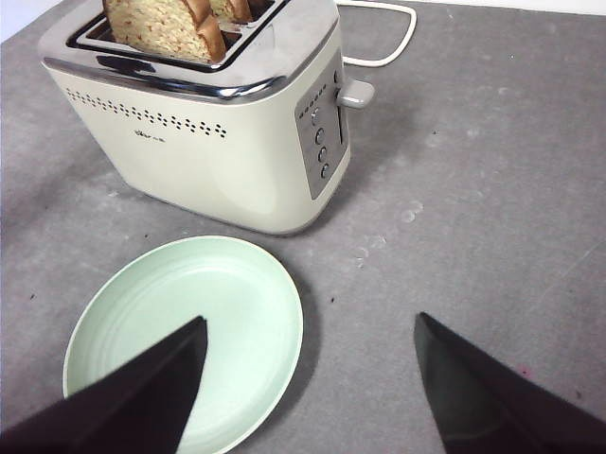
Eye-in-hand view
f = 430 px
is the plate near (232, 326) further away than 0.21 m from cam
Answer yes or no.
Yes
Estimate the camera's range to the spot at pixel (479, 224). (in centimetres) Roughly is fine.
About 41 cm
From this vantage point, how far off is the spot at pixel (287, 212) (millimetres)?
About 384 mm
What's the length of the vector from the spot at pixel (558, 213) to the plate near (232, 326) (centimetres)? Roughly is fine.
About 32 cm
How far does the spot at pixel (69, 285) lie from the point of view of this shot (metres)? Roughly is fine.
About 0.43 m
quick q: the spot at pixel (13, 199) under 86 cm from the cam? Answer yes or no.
Yes
